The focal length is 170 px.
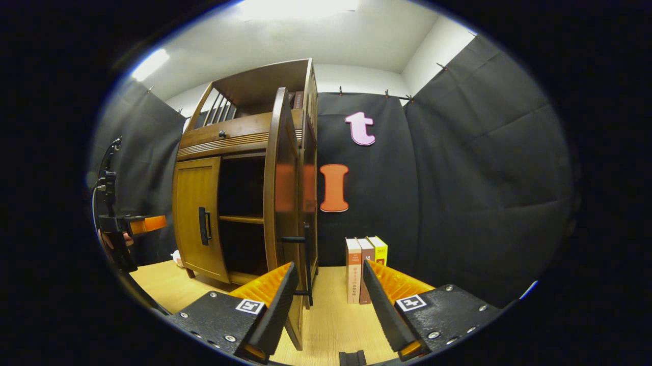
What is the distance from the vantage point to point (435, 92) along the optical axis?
77.0cm

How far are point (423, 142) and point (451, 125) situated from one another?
29.6 centimetres

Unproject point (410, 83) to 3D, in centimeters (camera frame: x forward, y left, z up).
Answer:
(160.0, -115.2, 163.5)

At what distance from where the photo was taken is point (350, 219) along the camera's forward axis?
104.9cm

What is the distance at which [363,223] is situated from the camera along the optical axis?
3.407 ft

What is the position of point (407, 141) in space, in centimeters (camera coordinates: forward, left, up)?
(108.3, -60.4, 38.8)

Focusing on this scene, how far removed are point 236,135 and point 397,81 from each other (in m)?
2.324

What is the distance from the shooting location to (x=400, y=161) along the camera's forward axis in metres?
1.069

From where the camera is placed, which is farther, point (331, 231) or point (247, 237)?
point (331, 231)

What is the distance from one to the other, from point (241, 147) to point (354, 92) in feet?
3.902

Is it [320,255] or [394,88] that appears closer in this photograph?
[320,255]

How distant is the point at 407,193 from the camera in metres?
1.031

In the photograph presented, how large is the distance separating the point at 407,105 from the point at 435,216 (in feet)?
3.481

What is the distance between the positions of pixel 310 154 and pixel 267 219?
507mm

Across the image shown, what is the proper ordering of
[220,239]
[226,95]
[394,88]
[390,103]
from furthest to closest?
[394,88], [390,103], [226,95], [220,239]

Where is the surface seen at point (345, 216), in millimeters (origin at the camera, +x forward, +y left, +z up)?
(1053, -122, -220)

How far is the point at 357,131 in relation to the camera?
112.6cm

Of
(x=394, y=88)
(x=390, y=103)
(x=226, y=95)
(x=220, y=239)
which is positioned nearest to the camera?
(x=220, y=239)

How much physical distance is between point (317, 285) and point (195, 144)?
3.057 feet

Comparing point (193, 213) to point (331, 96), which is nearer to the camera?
point (193, 213)

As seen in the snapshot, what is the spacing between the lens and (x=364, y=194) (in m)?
1.064

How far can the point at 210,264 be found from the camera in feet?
1.505

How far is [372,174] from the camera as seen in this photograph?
1.077m
